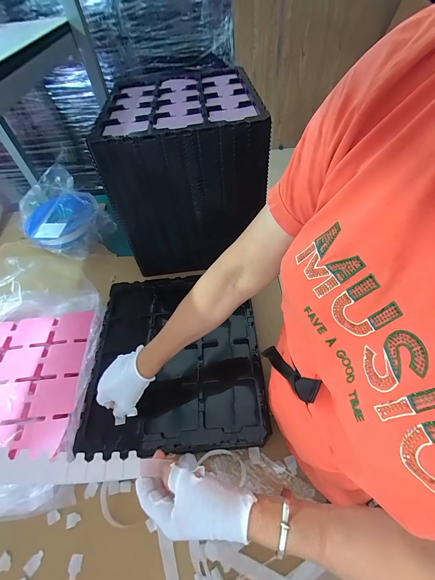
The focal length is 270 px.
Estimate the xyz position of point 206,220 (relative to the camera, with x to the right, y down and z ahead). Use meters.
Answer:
(-0.028, -0.173, 0.665)

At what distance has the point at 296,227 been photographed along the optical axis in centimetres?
28.8

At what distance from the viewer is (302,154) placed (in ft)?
0.85

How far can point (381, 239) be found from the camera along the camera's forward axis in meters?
0.19

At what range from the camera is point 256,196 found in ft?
2.17

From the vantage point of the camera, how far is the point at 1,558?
1.363ft

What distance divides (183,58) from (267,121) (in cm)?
49.7

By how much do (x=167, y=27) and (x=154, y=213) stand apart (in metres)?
0.55

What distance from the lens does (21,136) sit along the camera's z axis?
0.91 m

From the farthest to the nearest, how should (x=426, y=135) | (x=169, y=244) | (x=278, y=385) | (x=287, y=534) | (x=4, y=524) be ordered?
(x=169, y=244)
(x=4, y=524)
(x=278, y=385)
(x=287, y=534)
(x=426, y=135)

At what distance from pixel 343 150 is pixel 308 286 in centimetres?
11.3

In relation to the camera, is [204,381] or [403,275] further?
[204,381]

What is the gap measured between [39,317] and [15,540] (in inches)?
16.80

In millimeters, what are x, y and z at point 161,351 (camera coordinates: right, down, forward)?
(-89, 97, 424)

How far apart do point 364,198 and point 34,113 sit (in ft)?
3.58

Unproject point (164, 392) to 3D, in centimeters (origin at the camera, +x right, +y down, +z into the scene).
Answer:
(-9.8, 19.0, 49.8)

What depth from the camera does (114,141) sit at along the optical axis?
1.544 ft

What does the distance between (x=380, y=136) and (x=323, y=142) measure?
0.05 meters

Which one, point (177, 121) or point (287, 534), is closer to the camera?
point (287, 534)

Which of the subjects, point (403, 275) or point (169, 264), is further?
point (169, 264)

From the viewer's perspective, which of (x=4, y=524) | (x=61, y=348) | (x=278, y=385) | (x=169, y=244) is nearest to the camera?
(x=278, y=385)

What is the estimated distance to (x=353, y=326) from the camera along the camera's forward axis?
0.22 m

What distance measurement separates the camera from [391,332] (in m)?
0.19
